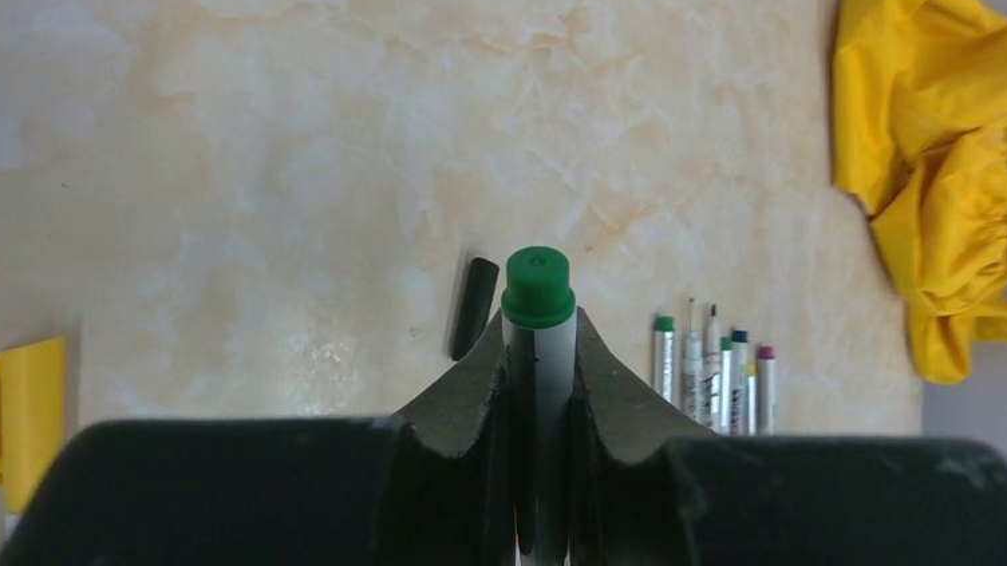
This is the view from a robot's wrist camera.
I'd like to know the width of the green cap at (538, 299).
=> 0.4 inches, roughly.
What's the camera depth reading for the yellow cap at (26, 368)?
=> That's 5.5 inches.
